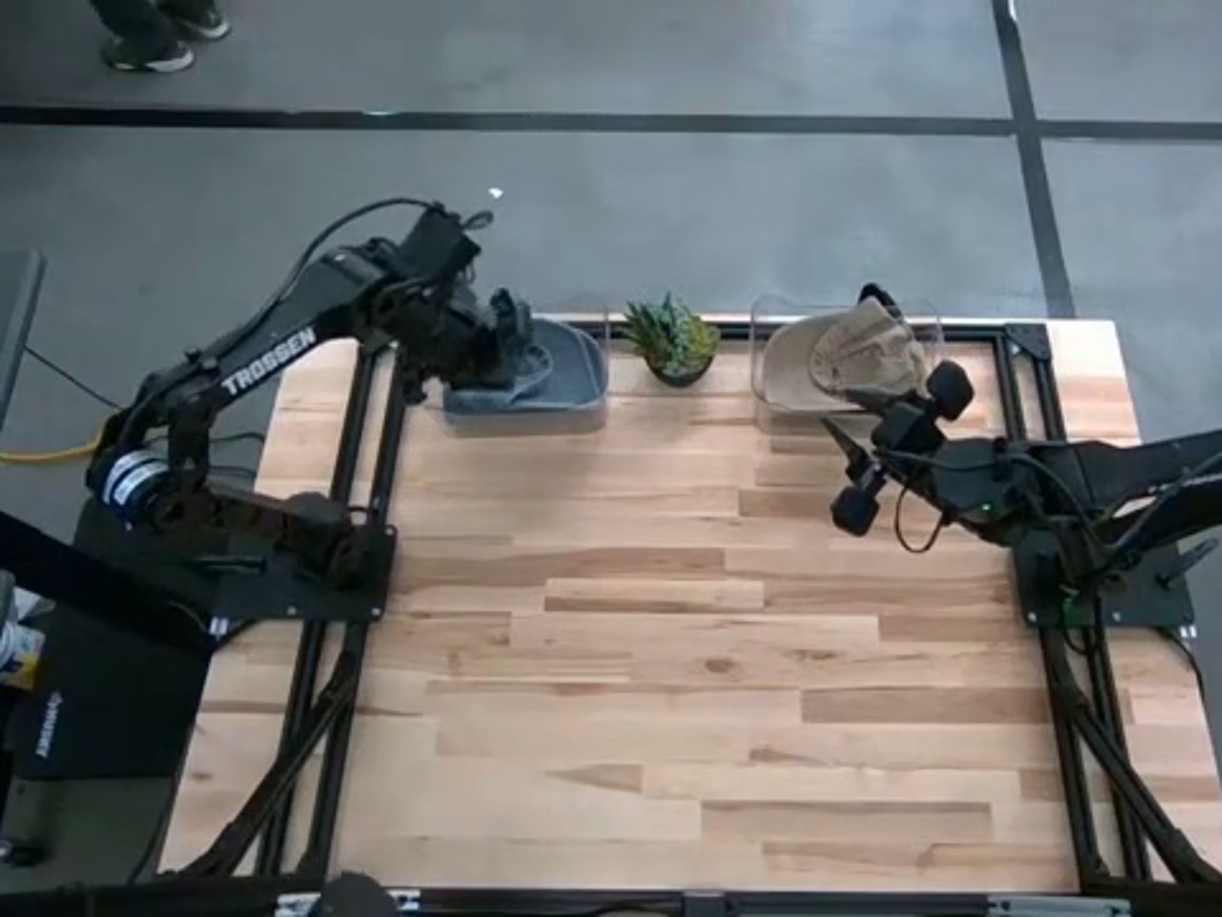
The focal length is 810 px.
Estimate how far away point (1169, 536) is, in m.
0.84
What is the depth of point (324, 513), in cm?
90.1
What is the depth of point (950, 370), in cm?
77.4
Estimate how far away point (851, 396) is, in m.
0.83
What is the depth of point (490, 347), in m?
0.90
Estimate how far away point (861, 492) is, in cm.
76.5
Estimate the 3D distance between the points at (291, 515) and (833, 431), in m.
0.57
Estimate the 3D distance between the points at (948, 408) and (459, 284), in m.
0.55
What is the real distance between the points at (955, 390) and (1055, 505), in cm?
14.3
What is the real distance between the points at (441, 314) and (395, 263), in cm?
7.7
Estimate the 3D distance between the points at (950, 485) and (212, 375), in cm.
61.4
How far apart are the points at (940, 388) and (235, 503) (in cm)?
68.0
